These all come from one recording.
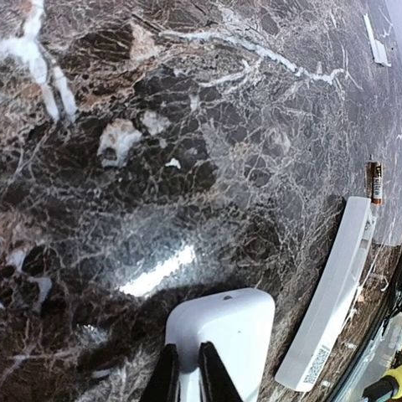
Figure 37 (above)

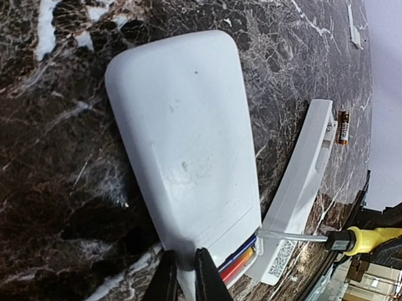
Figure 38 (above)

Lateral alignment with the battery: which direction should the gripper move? Right
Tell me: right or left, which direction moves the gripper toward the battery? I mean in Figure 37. Right
